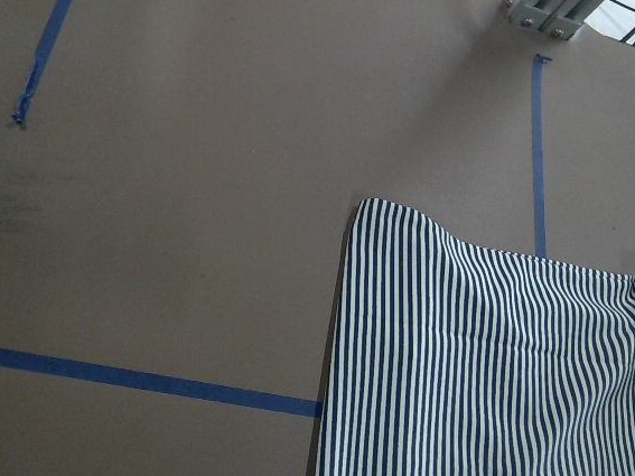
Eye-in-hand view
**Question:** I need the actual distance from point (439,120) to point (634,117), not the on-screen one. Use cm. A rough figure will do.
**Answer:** Around 21 centimetres, point to point.

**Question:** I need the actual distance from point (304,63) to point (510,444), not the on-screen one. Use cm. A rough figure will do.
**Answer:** Around 32 centimetres, point to point.

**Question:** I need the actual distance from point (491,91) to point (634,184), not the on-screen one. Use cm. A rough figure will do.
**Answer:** Around 15 centimetres, point to point.

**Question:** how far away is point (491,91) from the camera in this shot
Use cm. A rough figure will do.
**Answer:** Looks like 47 centimetres.

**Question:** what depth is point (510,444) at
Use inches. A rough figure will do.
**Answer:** It's about 14 inches away.

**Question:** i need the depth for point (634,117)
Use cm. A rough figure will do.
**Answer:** About 50 centimetres.

